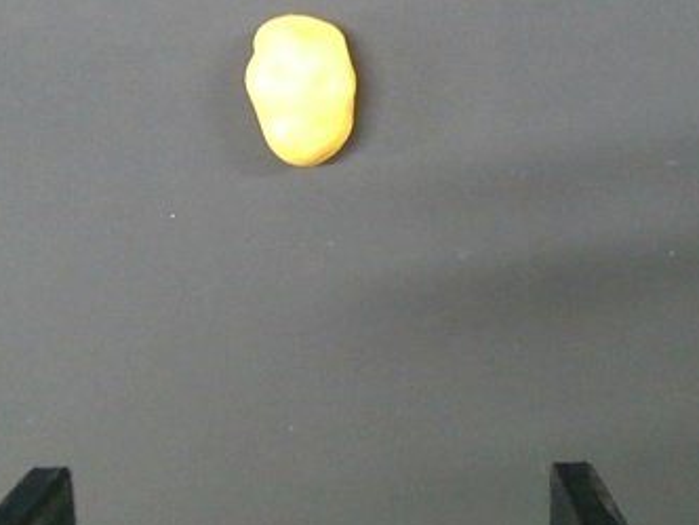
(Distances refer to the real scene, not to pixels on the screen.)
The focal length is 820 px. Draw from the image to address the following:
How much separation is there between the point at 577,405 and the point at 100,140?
1.298ft

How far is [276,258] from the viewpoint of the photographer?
1.908 ft

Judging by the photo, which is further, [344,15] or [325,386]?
[325,386]

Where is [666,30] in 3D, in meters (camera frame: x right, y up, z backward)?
(0.209, 0.153, -0.523)

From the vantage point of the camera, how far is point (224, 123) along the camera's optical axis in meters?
0.550

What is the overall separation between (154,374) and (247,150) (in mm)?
184

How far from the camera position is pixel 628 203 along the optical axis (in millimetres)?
563

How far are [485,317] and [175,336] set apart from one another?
0.225 m

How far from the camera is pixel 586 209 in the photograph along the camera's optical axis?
566 millimetres

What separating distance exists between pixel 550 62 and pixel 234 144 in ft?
0.719

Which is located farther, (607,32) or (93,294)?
(93,294)

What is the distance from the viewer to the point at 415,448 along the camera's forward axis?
2.066ft

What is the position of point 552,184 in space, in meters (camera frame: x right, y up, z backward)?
(0.141, 0.054, -0.560)

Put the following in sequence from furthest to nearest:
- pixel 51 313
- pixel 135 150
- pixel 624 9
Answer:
pixel 51 313
pixel 135 150
pixel 624 9

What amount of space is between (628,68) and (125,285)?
380 millimetres

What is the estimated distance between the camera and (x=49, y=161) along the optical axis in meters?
0.560

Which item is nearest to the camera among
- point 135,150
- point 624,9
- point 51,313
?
point 624,9

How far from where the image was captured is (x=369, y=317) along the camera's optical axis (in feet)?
1.952

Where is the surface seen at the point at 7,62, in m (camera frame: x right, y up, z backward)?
(-0.228, 0.133, -0.538)

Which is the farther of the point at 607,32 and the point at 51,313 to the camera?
the point at 51,313

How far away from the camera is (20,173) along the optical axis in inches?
22.18

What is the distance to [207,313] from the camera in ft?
1.956

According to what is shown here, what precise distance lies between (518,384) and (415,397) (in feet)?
0.253
